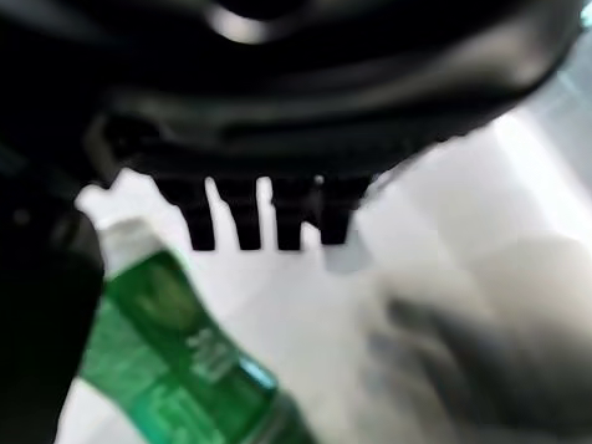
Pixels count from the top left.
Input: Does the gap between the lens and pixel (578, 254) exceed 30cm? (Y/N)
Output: N
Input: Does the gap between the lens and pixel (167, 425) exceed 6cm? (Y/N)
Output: Y
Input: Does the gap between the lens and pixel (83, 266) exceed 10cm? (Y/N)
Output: N
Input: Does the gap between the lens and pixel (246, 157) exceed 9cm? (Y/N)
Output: N
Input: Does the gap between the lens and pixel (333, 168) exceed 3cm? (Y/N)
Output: Y
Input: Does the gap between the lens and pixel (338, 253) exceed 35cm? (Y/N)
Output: N
